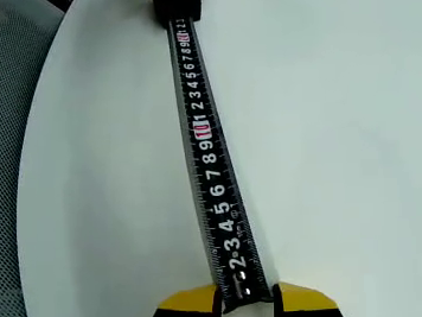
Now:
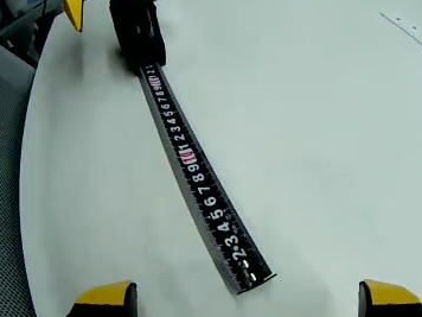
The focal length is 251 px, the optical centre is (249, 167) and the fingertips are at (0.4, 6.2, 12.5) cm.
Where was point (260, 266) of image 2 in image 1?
[258, 282]
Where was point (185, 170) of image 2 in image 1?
[195, 147]
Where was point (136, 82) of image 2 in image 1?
[164, 36]
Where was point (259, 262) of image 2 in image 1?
[257, 278]
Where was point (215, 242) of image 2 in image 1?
[212, 242]
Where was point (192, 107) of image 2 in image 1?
[220, 65]
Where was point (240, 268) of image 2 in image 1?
[234, 281]
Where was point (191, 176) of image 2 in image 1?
[201, 155]
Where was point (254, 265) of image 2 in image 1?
[252, 279]
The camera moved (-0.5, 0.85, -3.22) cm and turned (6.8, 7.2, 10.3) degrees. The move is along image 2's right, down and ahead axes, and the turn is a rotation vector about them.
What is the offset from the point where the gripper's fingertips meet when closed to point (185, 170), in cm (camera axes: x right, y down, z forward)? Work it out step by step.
Match in image 1: (195, 147)
Lens distortion: small
Without the rotation = (195, 147) rotated by (-6.8, -7.2, -10.3) degrees = (161, 190)
Shift in x = 161 - 185 = -24 px
Pixels from centre = 161 - 249 = -88 px
Depth = (focal length * move right - pixels from centre * move ahead) / shift = (251 * (-0.5) - (-88) * (-3.22)) / (-24) = (-125.5 - 283.36) / (-24) = -408.86 / (-24) = 17.0 cm
Right of the camera = (x - centre x) * depth / focal length = (185 - 249) * 17.0 / 251 = -4.3 cm
Down from the camera = (y - centre y) * depth / focal length = (170 - 167) * 17.0 / 251 = 0.2 cm
Offset = (right, down, depth) - fingertips = (-4.3, 0.2, 17.0) - (0.4, 6.2, 12.5) = (-4.7, -6.0, 4.5) cm
If I closed now, would that point be between the fingertips? no
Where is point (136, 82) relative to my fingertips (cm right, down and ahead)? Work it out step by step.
Match in image 1: (164, 36)
Lens distortion: large, but it has little effect on this depth
Without the rotation = (164, 36) rotated by (-6.8, -7.2, -10.3) degrees = (113, 85)
Shift in x = 113 - 136 = -23 px
Pixels from centre = 113 - 249 = -136 px
Depth = (focal length * move right - pixels from centre * move ahead) / shift = (251 * (-0.5) - (-136) * (-3.22)) / (-23) = (-125.5 - 437.92) / (-23) = -563.42 / (-23) = 24.5 cm
Right of the camera ≈ -12.3 cm
Down from the camera ≈ -9.4 cm
Offset = (right, down, depth) - fingertips = (-12.3, -9.4, 24.5) - (0.4, 6.2, 12.5) = (-12.7, -15.6, 12.0) cm
If I closed now, would that point be between the fingertips? no
